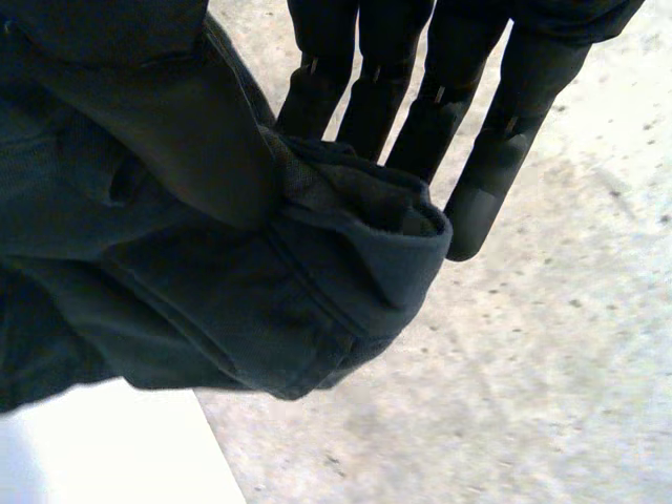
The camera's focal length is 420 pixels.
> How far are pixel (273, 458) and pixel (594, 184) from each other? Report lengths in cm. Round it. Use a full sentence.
The actual distance between pixel (273, 458) and pixel (594, 184) is close to 51 centimeters.
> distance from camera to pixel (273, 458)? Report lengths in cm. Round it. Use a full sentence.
Pixel (273, 458) is at a depth of 47 centimeters.
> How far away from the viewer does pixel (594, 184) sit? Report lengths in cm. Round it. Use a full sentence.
Relative to the camera, pixel (594, 184) sits at a depth of 51 centimeters.
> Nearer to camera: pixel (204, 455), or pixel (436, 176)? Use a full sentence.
Of pixel (204, 455) and pixel (436, 176), the camera is closer to pixel (204, 455).
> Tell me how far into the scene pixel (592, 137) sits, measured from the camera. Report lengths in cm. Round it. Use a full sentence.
From the lens, pixel (592, 137) is about 52 centimeters away.
